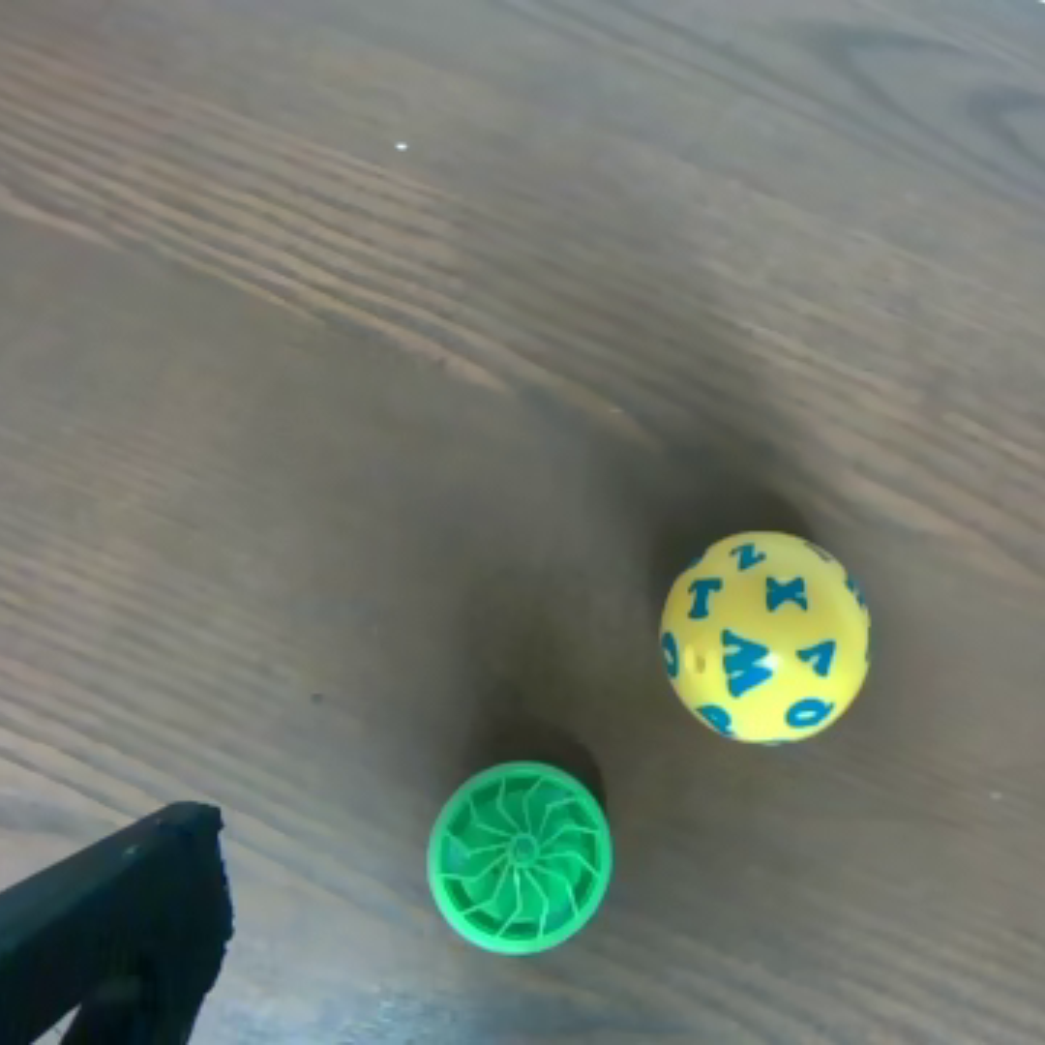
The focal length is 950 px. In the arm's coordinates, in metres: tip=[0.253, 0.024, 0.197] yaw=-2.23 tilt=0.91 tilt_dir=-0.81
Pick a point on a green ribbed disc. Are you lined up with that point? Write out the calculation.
Green ribbed disc: pixel (518, 854)
Spot straight below the gripper: (530, 926)
Error right in the image: about -0.005 m
Error up in the image: about 0.019 m
Image right, in the arm's axes = (cos(yaw), sin(yaw)) = (cos(-2.23), sin(-2.23)) = (-0.612, -0.790)
Image up, in the arm's axes = (-sin(yaw), cos(yaw)) = (0.790, -0.612)
Move = error right * image right + error up * image up = -0.005 * (-0.612, -0.790) + 0.019 * (0.790, -0.612) = (0.018, -0.008) m
Goal = tip + move = (0.253, 0.024) + (0.018, -0.008) = (0.271, 0.016) m
Distance to move = sqrt(0.018^2 + (-0.008)^2) = 0.01970 m
Lined up (within 0.02 m)? 0.01970 < 0.02, so yes
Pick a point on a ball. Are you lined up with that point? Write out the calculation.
Ball: pixel (764, 640)
Spot straight below the gripper: (530, 926)
Error right in the image: about 0.058 m
Error up in the image: about 0.074 m
Image right, in the arm's axes = (cos(yaw), sin(yaw)) = (cos(-2.23), sin(-2.23)) = (-0.612, -0.790)
Image up, in the arm's axes = (-sin(yaw), cos(yaw)) = (0.790, -0.612)
Move = error right * image right + error up * image up = 0.058 * (-0.612, -0.790) + 0.074 * (0.790, -0.612) = (0.023, -0.091) m
Goal = tip + move = (0.253, 0.024) + (0.023, -0.091) = (0.276, -0.067) m
Distance to move = sqrt(0.023^2 + (-0.091)^2) = 0.094 m
Lined up (within 0.02 m)? 0.094 >= 0.02, so no
